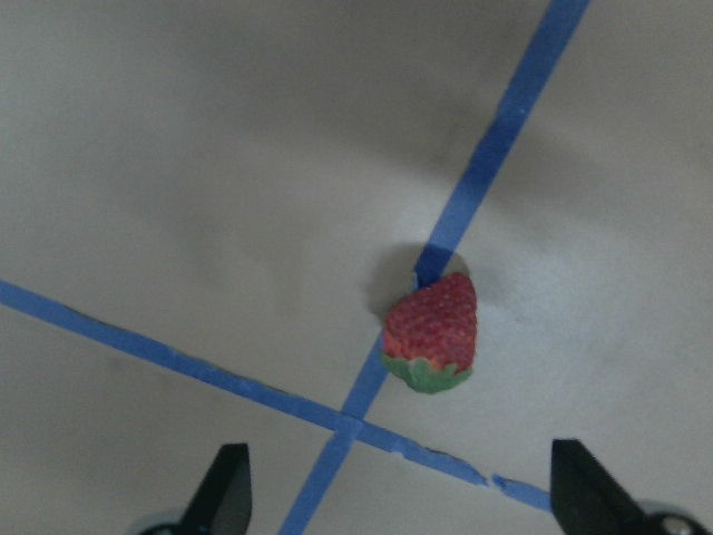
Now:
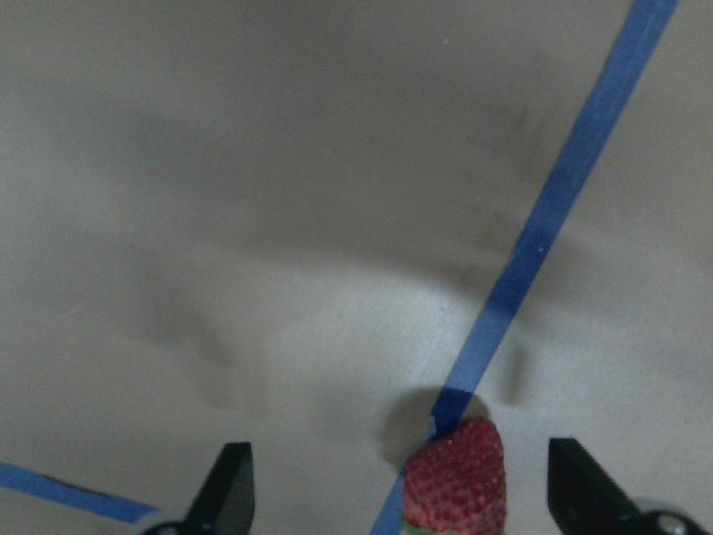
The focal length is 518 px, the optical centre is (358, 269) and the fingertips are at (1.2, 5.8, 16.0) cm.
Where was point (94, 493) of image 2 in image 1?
[109, 326]
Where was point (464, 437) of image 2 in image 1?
[441, 285]
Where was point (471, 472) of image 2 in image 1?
[444, 309]
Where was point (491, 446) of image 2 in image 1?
[465, 293]
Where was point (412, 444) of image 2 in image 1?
[395, 297]
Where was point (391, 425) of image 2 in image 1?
[377, 277]
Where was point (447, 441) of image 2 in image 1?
[425, 288]
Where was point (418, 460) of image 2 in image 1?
[398, 304]
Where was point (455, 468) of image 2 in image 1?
[429, 306]
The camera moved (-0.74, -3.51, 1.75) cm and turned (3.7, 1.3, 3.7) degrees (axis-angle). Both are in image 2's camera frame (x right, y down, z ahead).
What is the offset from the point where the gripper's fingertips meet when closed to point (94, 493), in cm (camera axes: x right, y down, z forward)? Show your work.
In image 1: (109, 326)
Lens distortion: small
Without the rotation = (109, 326) rotated by (-3.7, -1.3, -3.7) degrees = (97, 378)
Disparity in y = 378 − 493 = -115 px
Pixels from centre = 378 − 269 = 109 px
Depth = (focal length × move down − pixels from centre × move ahead) ÷ disparity = (518 × (-3.51) − 109 × 1.75) ÷ (-115) = (-1818.18 − 190.75) ÷ (-115) = -2008.93 ÷ (-115) = 17.5 cm
Right of the camera = (x − centre x) × depth ÷ focal length = (94 − 358) × 17.5 ÷ 518 = -8.9 cm
Down from the camera = (y − centre y) × depth ÷ focal length = (493 − 269) × 17.5 ÷ 518 = 7.6 cm
Offset = (right, down, depth) − fingertips = (-8.9, 7.6, 17.5) − (1.2, 5.8, 16.0) = (-10.1, 1.8, 1.5) cm
Between the fingers? no
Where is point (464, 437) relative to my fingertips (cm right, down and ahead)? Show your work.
In image 1: (441, 285)
Lens distortion: small
Without the rotation = (441, 285) rotated by (-3.7, -1.3, -3.7) degrees = (431, 313)
Disparity in y = 313 − 437 = -124 px
Pixels from centre = 313 − 269 = 44 px
Depth = (focal length × move down − pixels from centre × move ahead) ÷ disparity = (518 × (-3.51) − 44 × 1.75) ÷ (-124) = (-1818.18 − 77) ÷ (-124) = -1895.18 ÷ (-124) = 15.3 cm
Right of the camera = (x − centre x) × depth ÷ focal length = (464 − 358) × 15.3 ÷ 518 = 3.1 cm
Down from the camera = (y − centre y) × depth ÷ focal length = (437 − 269) × 15.3 ÷ 518 = 5.0 cm
Offset = (right, down, depth) − fingertips = (3.1, 5.0, 15.3) − (1.2, 5.8, 16.0) = (1.9, -0.8, -0.7) cm
Between the fingers? yes
